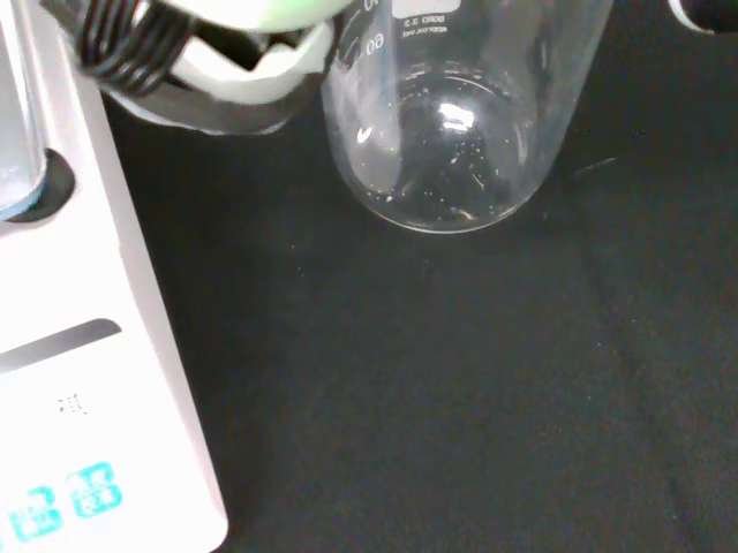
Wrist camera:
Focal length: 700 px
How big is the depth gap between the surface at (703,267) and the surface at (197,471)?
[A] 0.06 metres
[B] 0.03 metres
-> A
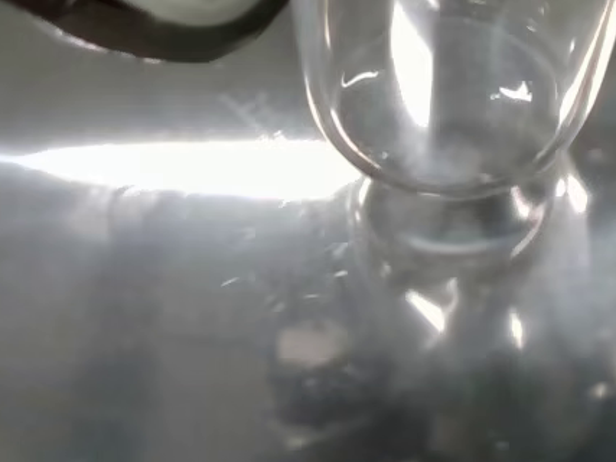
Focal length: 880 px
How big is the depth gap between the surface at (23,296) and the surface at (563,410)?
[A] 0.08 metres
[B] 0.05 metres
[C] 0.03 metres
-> C
